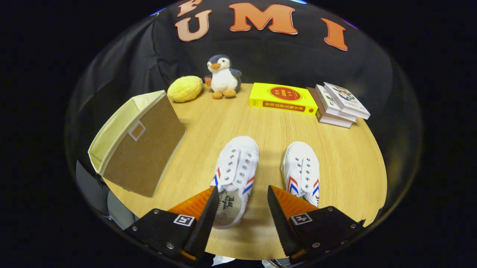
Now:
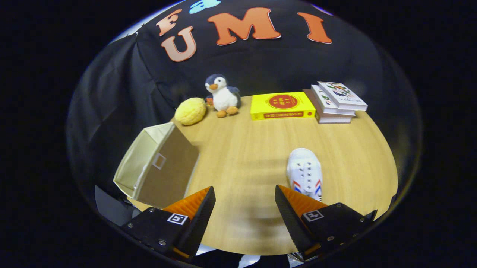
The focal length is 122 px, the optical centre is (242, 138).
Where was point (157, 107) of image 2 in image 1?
[153, 82]
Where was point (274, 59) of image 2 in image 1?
[285, 53]
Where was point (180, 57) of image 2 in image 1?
[189, 37]
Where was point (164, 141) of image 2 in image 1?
[148, 108]
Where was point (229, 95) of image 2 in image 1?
[230, 77]
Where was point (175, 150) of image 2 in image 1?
[159, 121]
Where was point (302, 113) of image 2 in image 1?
[303, 108]
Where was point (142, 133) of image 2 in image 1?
[128, 102]
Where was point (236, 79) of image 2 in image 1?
[240, 64]
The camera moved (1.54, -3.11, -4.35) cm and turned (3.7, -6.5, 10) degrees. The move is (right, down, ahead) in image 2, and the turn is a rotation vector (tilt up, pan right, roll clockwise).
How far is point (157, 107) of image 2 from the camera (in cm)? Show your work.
In image 1: (153, 82)
Lens distortion: too large to triangulate
Depth ≈ 84.7 cm
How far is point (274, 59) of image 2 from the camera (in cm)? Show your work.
In image 1: (285, 53)
Lens distortion: too large to triangulate
Depth ≈ 51.0 cm
